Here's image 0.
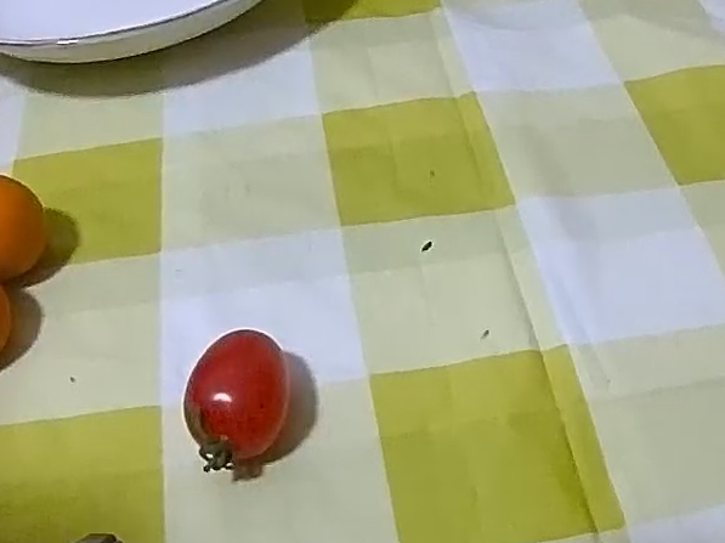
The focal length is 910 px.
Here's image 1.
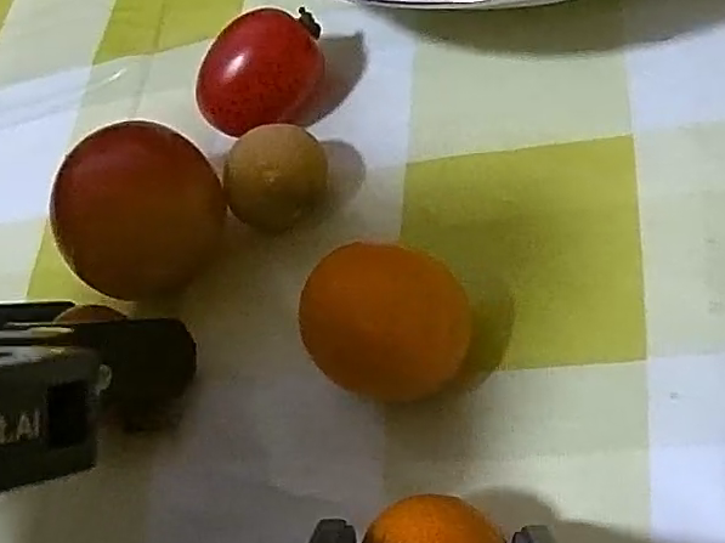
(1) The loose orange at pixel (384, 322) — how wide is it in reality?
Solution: 1.4 in
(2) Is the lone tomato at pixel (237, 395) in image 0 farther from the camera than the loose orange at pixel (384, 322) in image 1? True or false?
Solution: True
